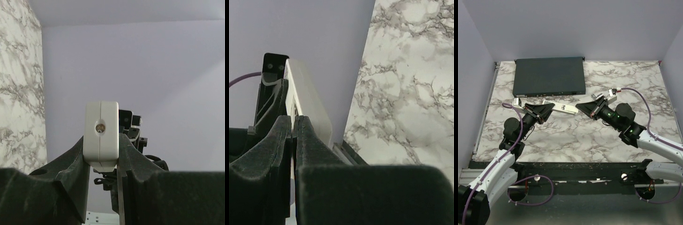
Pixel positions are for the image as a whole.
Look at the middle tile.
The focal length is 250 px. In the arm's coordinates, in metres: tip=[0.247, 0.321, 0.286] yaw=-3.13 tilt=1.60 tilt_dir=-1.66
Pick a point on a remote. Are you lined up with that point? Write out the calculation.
Remote: pixel (309, 97)
Going straight down, the gripper lands at: (326, 128)
Offset right in the image: about -0.015 m
Offset up in the image: about 0.039 m
Image right, in the arm's axes = (cos(yaw), sin(yaw)) = (cos(-3.13), sin(-3.13)) = (-1.000, -0.012)
Image up, in the arm's axes = (-sin(yaw), cos(yaw)) = (0.012, -1.000)
Move = offset right * image right + offset up * image up = -0.015 * (-1.000, -0.012) + 0.039 * (0.012, -1.000) = (0.015, -0.039) m
Goal = tip + move = (0.247, 0.321) + (0.015, -0.039) = (0.262, 0.282) m
Length of the move = sqrt(0.015^2 + (-0.039)^2) = 0.042 m
Lined up (within 0.02 m)? 0.042 >= 0.02, so no
